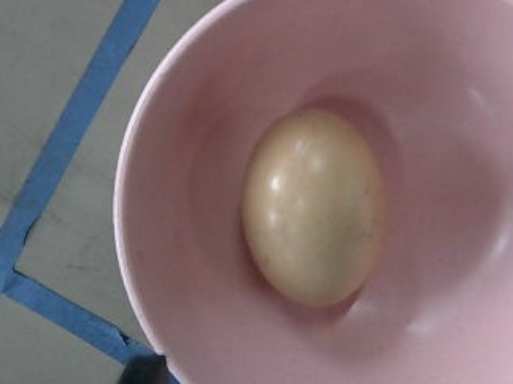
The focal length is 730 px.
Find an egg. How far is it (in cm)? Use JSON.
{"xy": [313, 208], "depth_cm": 20.8}
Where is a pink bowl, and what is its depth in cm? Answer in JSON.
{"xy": [496, 126], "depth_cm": 22.1}
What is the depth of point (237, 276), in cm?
22.5
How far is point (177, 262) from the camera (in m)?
0.209
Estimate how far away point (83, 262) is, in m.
0.252
